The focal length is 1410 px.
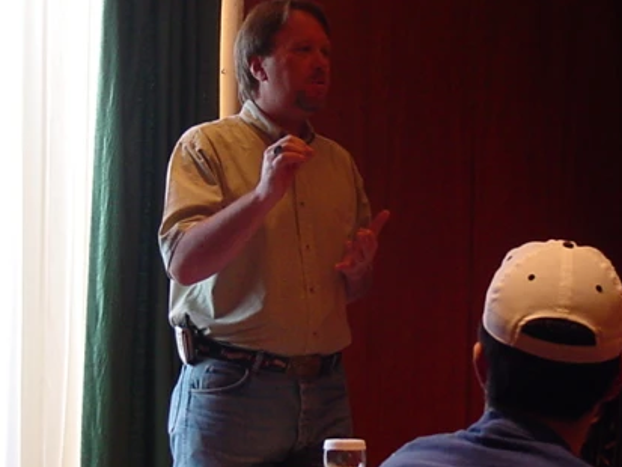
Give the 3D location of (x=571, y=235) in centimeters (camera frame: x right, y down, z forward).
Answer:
(102, 1, 557)

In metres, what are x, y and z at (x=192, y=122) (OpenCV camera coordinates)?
(-0.35, -0.33, 4.18)

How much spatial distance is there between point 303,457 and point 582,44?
2.99 m

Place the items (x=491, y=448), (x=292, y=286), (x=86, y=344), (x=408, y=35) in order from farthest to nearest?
(x=408, y=35)
(x=86, y=344)
(x=292, y=286)
(x=491, y=448)

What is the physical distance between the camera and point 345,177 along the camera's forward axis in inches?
138

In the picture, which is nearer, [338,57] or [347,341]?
[347,341]

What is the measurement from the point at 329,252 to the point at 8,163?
3.72ft

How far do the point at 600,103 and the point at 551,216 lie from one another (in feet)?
1.84

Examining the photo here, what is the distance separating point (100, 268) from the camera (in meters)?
4.02

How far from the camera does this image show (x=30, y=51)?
4.04 meters

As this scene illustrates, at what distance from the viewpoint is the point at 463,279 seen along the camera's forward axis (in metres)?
5.04

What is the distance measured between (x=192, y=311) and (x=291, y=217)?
1.09ft

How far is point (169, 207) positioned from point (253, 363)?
421mm

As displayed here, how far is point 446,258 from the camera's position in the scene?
499 cm

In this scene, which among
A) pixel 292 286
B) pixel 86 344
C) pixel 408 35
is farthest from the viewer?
pixel 408 35

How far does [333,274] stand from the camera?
3.34m

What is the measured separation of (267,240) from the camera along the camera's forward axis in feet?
10.7

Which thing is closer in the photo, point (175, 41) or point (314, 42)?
point (314, 42)

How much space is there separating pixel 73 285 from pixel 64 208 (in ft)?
0.74

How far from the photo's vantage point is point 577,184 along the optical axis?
5.60 m

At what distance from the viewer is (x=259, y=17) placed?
133 inches

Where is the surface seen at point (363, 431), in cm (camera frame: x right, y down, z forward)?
(17, 66, 466)

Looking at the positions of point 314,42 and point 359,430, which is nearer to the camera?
point 314,42
